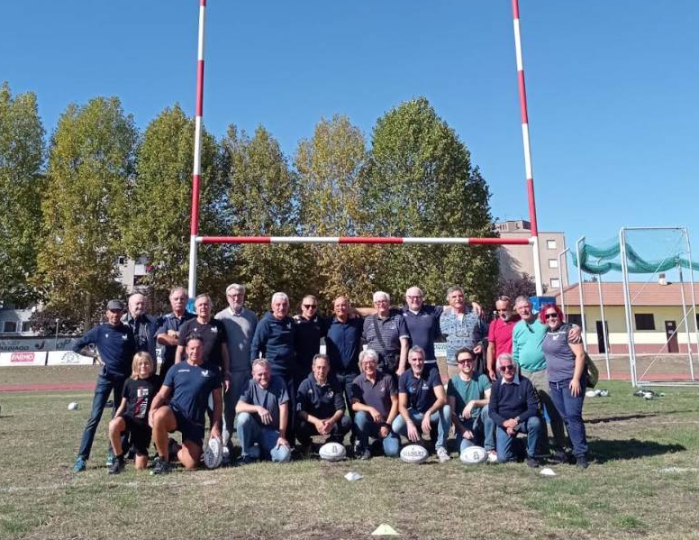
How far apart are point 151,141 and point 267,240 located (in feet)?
65.5

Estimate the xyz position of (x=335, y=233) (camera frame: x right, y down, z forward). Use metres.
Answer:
(-0.63, -1.62, 26.41)

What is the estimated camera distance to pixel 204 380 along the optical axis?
5.26 m

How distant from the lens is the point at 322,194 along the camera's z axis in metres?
26.0

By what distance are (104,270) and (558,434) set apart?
80.1 ft

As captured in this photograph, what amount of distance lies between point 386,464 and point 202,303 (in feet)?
7.43

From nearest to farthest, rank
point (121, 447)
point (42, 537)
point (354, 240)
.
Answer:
point (42, 537) < point (121, 447) < point (354, 240)

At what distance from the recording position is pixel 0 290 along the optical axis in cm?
2773

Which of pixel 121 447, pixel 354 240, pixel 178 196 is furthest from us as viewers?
pixel 178 196

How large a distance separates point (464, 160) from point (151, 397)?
2193 centimetres

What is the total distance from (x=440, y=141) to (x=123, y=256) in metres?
14.8

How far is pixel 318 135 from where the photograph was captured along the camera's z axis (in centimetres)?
2754

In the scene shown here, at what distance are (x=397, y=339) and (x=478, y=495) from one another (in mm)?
2081

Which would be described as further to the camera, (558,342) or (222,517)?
(558,342)

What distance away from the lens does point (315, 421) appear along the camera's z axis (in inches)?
216

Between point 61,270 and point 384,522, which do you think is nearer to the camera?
point 384,522

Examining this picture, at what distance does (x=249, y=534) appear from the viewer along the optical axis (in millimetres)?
3269

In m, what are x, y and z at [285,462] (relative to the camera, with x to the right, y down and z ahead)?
(-0.58, 1.73, 5.24)

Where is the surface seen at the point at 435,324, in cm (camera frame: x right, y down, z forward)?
(90, 56, 612)

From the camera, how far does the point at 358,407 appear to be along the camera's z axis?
18.3 ft

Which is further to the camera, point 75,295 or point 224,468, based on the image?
point 75,295

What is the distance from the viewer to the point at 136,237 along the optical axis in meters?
24.5

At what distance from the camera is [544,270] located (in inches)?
2058
